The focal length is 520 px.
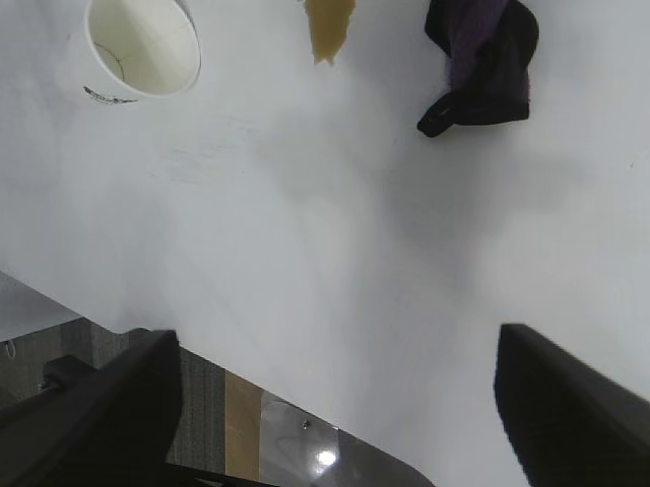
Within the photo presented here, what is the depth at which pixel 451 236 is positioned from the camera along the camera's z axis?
1.039 feet

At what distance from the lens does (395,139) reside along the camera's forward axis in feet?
1.07

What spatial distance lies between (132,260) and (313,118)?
0.804ft

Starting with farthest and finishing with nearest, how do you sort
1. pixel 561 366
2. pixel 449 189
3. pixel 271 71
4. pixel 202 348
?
pixel 202 348
pixel 271 71
pixel 449 189
pixel 561 366

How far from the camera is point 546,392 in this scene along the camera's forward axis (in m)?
0.10

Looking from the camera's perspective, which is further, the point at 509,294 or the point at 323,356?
the point at 323,356

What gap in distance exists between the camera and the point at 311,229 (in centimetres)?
37.4

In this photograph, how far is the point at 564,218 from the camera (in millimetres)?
281

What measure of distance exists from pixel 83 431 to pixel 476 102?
24.2 centimetres

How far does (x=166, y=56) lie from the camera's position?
35.2 cm

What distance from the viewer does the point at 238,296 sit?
16.67 inches

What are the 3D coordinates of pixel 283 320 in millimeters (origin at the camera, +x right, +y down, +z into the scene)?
(-34, 68, 400)

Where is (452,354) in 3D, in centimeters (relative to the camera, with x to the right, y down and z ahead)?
(7.8, 7.7, 32.8)

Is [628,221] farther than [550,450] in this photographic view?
Yes

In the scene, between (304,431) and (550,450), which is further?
(304,431)

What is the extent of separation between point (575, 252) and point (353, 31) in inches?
7.39

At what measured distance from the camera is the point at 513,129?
0.29 meters

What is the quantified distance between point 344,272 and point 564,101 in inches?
6.78

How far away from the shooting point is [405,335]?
1.128 feet

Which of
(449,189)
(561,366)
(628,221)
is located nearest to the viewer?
(561,366)

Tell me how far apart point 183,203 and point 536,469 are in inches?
15.18

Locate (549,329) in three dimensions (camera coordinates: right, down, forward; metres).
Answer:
(0.124, 0.055, 0.294)

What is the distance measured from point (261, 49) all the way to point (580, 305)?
0.27 metres
